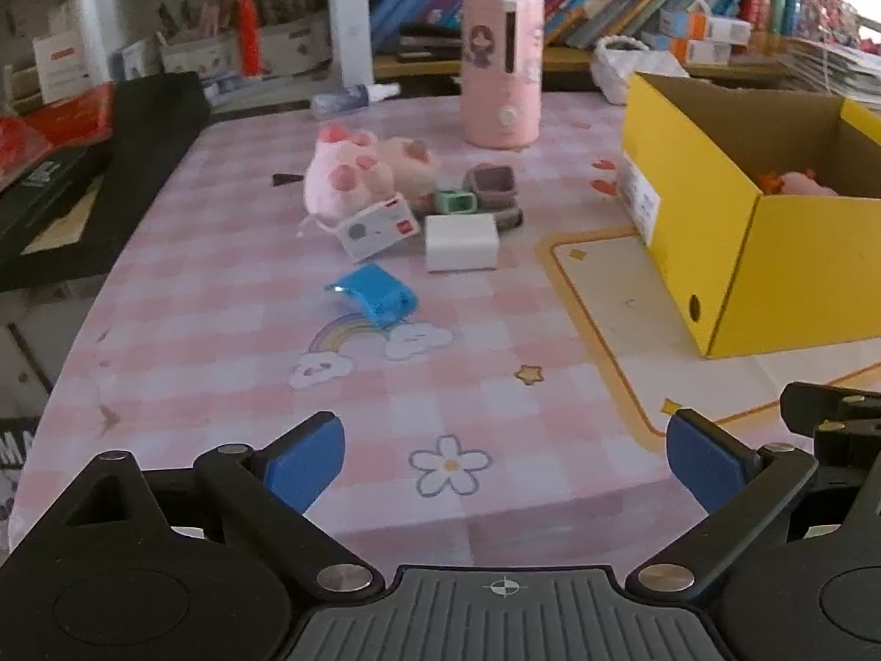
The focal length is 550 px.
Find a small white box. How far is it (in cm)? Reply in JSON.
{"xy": [458, 244], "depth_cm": 38.8}
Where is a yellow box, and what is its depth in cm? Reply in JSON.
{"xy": [760, 273], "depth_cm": 29.2}
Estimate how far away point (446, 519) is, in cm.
24.4
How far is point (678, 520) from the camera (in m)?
0.278
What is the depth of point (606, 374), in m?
0.324
